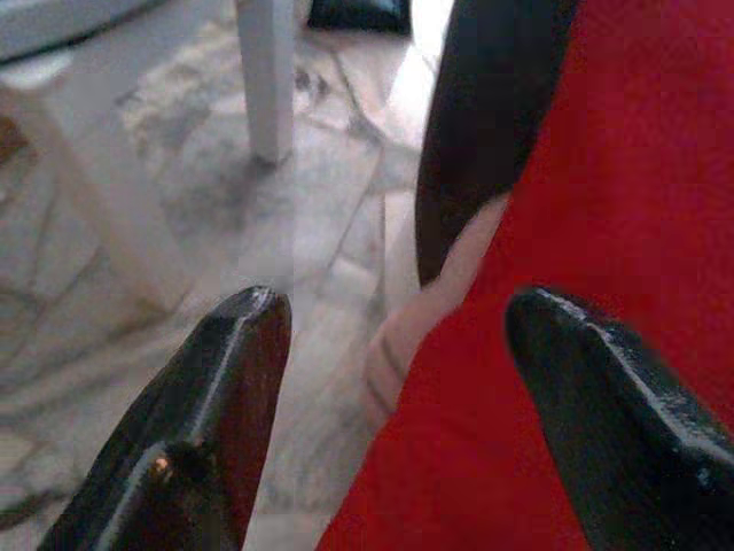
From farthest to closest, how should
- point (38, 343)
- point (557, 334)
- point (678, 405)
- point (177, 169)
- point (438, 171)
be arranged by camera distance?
point (177, 169)
point (38, 343)
point (438, 171)
point (557, 334)
point (678, 405)

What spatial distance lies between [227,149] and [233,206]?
11.7 cm

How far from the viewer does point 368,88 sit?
33.41 inches

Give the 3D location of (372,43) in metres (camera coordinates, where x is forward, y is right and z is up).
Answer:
(0.910, 0.005, 0.461)

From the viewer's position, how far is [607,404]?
0.066m

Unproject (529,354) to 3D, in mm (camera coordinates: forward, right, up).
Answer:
(95, 33, -16)

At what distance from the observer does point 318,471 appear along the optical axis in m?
0.524

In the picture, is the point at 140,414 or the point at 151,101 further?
the point at 151,101

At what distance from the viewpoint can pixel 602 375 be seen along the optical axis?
6.7 centimetres

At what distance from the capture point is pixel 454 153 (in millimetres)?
353

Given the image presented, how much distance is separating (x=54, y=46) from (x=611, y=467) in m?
0.349

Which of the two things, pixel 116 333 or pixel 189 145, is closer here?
pixel 116 333

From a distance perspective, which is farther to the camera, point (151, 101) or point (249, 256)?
point (151, 101)

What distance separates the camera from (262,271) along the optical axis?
2.107 ft

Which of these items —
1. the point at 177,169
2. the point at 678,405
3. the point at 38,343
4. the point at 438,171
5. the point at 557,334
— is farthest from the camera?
the point at 177,169

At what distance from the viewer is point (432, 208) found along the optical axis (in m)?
0.416

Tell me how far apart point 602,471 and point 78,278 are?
68.4 centimetres

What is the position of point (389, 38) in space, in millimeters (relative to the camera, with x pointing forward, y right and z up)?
(926, 40, 478)

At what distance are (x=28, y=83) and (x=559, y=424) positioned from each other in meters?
0.335

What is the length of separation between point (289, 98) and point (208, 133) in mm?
187

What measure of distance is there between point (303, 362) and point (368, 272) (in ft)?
0.527

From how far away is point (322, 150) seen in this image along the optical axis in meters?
0.767

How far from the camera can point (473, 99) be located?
0.311 meters
